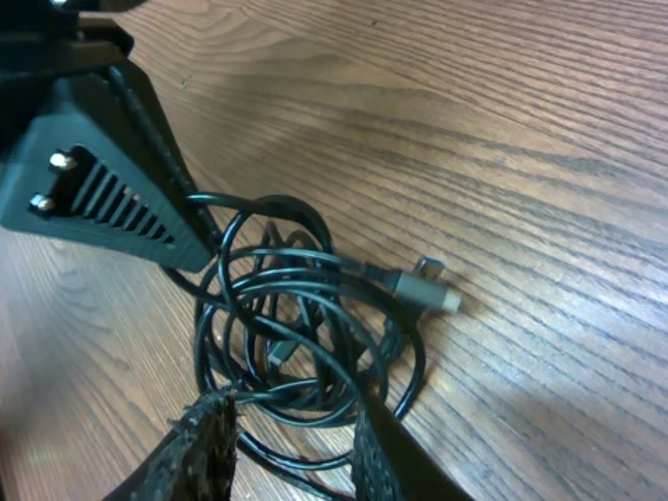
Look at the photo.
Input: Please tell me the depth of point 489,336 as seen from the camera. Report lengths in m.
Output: 0.214 metres
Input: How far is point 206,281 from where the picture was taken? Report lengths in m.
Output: 0.253 metres
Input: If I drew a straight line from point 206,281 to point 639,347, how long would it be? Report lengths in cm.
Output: 20.4 centimetres
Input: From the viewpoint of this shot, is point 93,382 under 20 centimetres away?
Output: no
